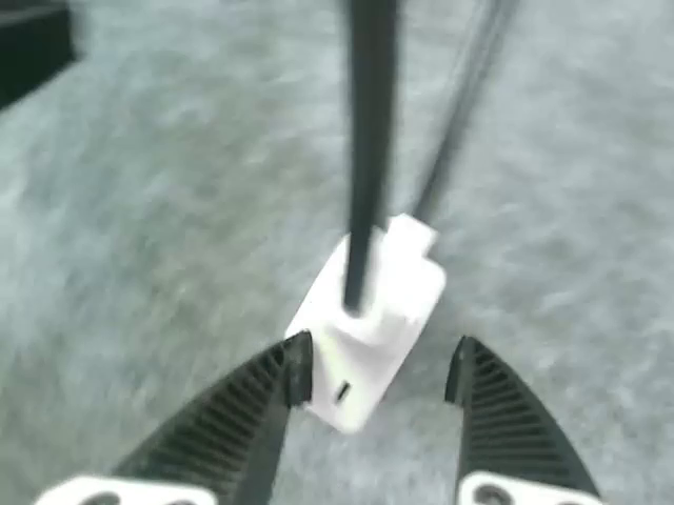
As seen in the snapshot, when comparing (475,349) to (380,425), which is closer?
(475,349)

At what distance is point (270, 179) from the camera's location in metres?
0.133

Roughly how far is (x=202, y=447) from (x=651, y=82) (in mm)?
139

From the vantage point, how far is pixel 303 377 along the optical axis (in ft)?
0.383

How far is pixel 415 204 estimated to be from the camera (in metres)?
0.135

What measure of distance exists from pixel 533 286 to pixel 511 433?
6.1cm

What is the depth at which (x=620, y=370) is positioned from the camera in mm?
142

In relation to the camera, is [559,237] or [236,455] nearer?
[236,455]

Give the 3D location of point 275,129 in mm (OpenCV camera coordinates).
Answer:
(-15, -32, 129)

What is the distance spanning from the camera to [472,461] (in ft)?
0.266

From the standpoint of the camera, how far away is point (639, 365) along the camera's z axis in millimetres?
142

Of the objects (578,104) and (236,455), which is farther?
(578,104)

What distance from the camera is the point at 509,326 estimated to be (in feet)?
0.463

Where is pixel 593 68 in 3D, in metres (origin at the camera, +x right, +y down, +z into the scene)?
(0.068, -0.047, 0.125)

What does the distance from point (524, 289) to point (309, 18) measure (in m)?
0.096

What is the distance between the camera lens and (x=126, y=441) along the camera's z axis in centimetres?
15.2
